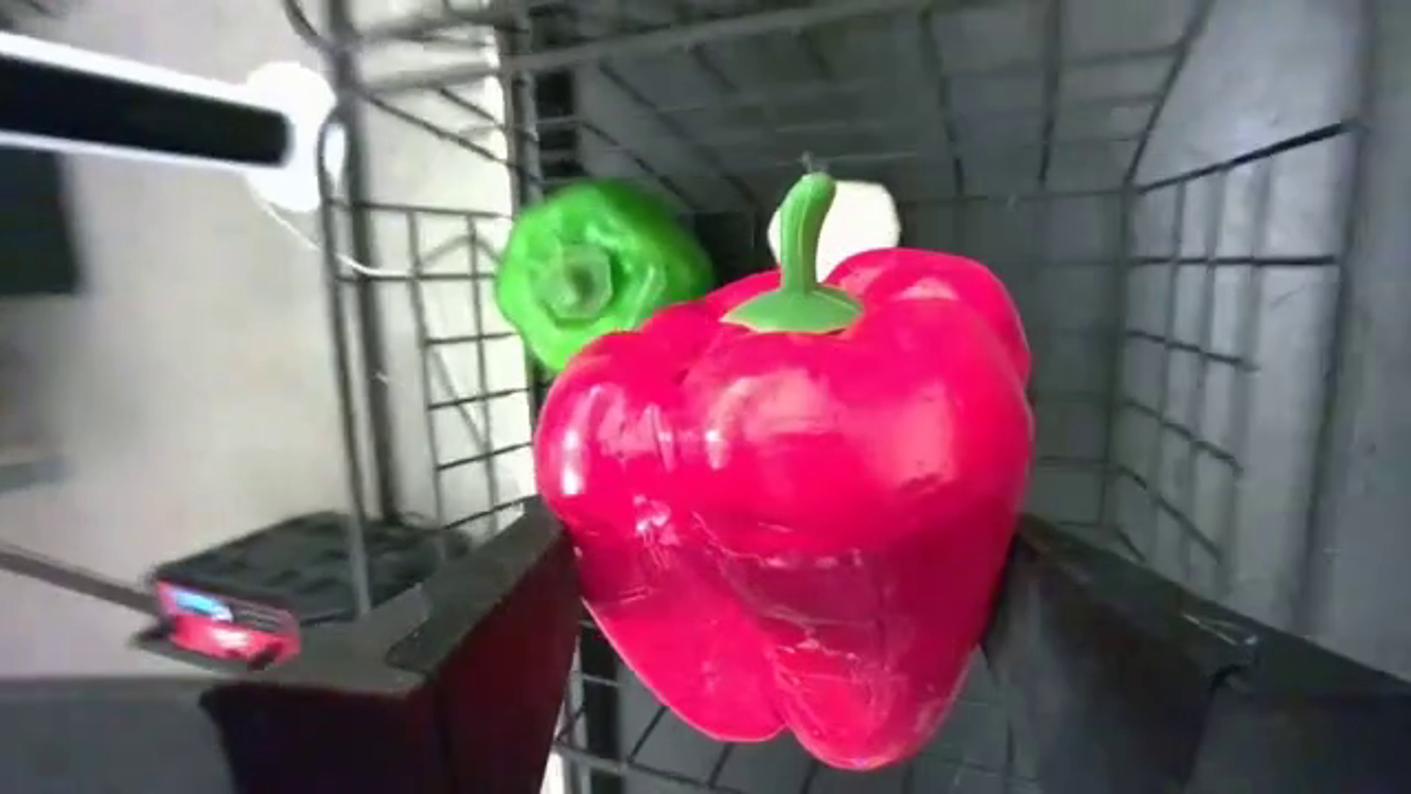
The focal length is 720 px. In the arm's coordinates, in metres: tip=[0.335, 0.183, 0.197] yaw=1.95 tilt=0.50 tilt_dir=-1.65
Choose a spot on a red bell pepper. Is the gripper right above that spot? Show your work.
Red bell pepper: pixel (796, 497)
Where the gripper would land: (778, 528)
Error right in the image ≈ 0.012 m
Error up in the image ≈ 0.012 m
Image right, in the arm's axes = (cos(yaw), sin(yaw)) = (cos(1.95), sin(1.95)) = (-0.370, 0.929)
Image up, in the arm's axes = (-sin(yaw), cos(yaw)) = (-0.929, -0.370)
Move = error right × image right + error up × image up = 0.012 × (-0.370, 0.929) + 0.012 × (-0.929, -0.370) = (-0.016, 0.007) m
Target = tip + move = (0.335, 0.183) + (-0.016, 0.007) = (0.319, 0.190) m
Length of the move = √((-0.016)² + 0.007²) = 0.017 m
Lined up (within 0.02 m)? 0.017 < 0.02, so yes
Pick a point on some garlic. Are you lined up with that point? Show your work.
Garlic: pixel (856, 210)
Where the gripper would land: (778, 528)
Error right in the image ≈ -0.031 m (as if seen from straight overhead; perspective puts the point's pixel right of the landing spot)
Error up in the image ≈ 0.066 m
Image right, in the arm's axes = (cos(yaw), sin(yaw)) = (cos(1.95), sin(1.95)) = (-0.370, 0.929)
Image up, in the arm's axes = (-sin(yaw), cos(yaw)) = (-0.929, -0.370)
Move = error right × image right + error up × image up = -0.031 × (-0.370, 0.929) + 0.066 × (-0.929, -0.370) = (-0.050, -0.053) m
Target = tip + move = (0.335, 0.183) + (-0.050, -0.053) = (0.285, 0.130) m
Length of the move = √((-0.050)² + (-0.053)²) = 0.073 m
Lined up (within 0.02 m)? 0.073 ≥ 0.02, so no
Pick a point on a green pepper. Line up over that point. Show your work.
Green pepper: pixel (596, 263)
Where the gripper would land: (778, 528)
Error right in the image ≈ -0.114 m
Error up in the image ≈ 0.049 m
Image right, in the arm's axes = (cos(yaw), sin(yaw)) = (cos(1.95), sin(1.95)) = (-0.370, 0.929)
Image up, in the arm's axes = (-sin(yaw), cos(yaw)) = (-0.929, -0.370)
Move = error right × image right + error up × image up = -0.114 × (-0.370, 0.929) + 0.049 × (-0.929, -0.370) = (-0.003, -0.124) m
Target = tip + move = (0.335, 0.183) + (-0.003, -0.124) = (0.332, 0.059) m
Length of the move = √((-0.003)² + (-0.124)²) = 0.124 m
Lined up before the move (within 0.02 m)? 0.124 ≥ 0.02, so no
